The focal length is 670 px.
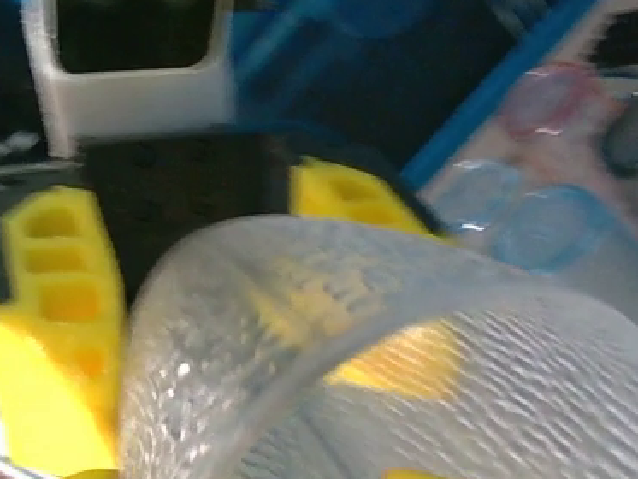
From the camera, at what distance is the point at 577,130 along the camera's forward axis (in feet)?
1.441

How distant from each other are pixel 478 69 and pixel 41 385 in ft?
2.672

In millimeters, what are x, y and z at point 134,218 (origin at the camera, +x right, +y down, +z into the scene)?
(-44, -5, 156)

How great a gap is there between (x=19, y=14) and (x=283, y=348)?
198mm

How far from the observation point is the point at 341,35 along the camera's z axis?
30.53 inches

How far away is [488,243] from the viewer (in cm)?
43.2

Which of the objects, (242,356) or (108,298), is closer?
(242,356)

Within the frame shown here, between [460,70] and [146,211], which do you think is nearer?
[146,211]

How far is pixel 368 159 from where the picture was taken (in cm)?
18.7

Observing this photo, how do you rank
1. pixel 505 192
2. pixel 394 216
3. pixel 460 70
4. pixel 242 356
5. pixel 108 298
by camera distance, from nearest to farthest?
pixel 242 356
pixel 108 298
pixel 394 216
pixel 505 192
pixel 460 70

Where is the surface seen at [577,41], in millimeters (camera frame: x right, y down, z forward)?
(280, -216, 770)

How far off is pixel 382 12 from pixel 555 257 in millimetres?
498

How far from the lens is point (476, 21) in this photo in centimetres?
82.7

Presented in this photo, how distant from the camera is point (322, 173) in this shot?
16.9cm

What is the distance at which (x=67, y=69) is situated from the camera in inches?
6.22

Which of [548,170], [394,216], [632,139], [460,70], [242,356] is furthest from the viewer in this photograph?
[460,70]

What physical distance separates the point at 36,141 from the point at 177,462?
17.7cm

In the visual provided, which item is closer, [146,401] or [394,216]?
[146,401]

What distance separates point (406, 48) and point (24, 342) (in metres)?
0.757

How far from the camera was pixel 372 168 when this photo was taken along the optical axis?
0.182 meters

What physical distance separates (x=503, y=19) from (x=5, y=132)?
0.736 m

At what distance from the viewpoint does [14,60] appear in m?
0.215

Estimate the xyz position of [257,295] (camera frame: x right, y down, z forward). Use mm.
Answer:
(-8, 7, 88)
